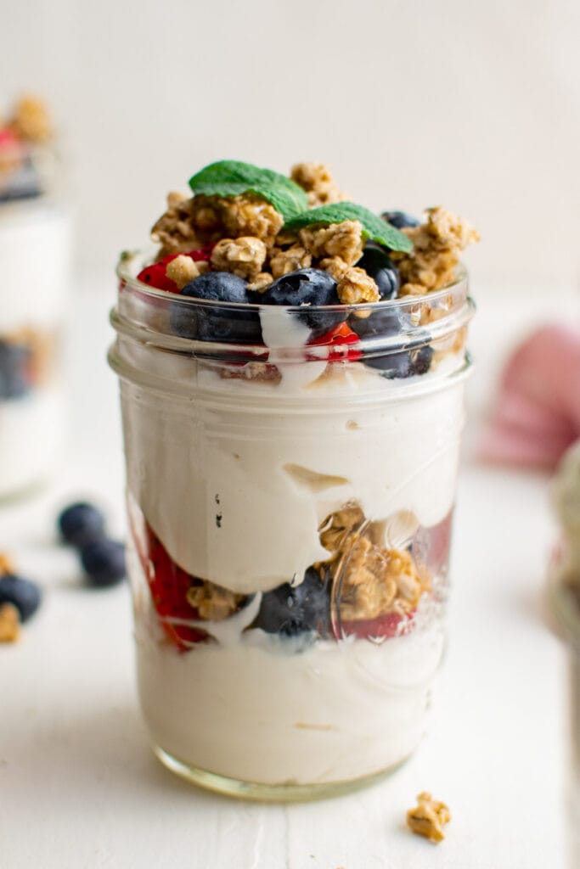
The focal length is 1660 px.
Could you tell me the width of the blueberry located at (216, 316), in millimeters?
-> 17 mm.
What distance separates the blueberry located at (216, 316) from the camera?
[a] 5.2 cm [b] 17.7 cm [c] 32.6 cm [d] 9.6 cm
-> [c]
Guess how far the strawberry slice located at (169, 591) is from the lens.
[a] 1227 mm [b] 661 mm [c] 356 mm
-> [c]
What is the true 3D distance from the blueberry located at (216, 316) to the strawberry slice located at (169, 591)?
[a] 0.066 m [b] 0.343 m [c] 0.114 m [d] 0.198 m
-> [a]
